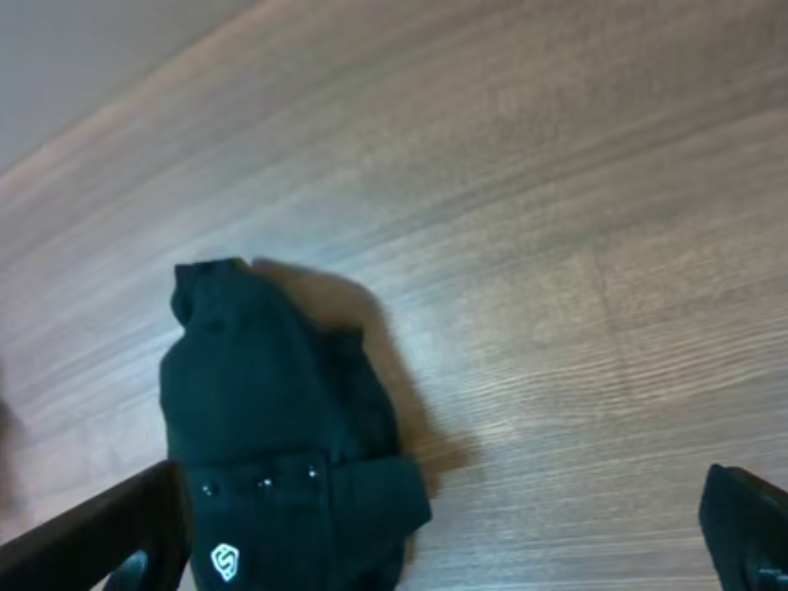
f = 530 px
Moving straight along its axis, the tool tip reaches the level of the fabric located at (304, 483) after 17.4cm.
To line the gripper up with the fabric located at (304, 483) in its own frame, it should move 9.5cm to the left and 16.8cm down.
